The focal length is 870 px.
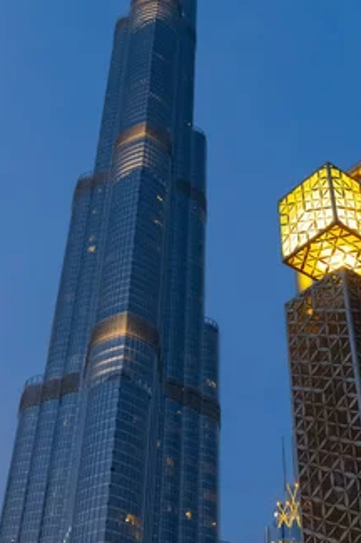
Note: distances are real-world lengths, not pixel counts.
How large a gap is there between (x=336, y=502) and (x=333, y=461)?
79.2 inches

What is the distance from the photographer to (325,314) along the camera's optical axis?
47853mm

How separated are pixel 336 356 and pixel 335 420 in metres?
3.40

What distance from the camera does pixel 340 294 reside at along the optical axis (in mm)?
47250

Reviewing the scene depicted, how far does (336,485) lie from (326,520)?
171 cm

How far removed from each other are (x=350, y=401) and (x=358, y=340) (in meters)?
3.42

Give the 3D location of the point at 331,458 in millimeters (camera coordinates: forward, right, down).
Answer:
(43858, 7562, 9334)

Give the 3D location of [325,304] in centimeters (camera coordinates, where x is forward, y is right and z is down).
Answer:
(4804, 798, 185)

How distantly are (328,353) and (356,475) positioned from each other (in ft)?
23.4

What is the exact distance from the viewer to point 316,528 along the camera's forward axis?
42961 mm

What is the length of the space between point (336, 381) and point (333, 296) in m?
4.85

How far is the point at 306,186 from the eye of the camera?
2011 inches

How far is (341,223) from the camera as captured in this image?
47.8 meters

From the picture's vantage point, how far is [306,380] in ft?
155

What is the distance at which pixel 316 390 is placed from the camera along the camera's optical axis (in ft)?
153

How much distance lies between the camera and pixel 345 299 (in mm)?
46630

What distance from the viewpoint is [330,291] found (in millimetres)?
48013

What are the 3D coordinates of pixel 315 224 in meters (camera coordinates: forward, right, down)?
(48.80, 7.58, -2.62)
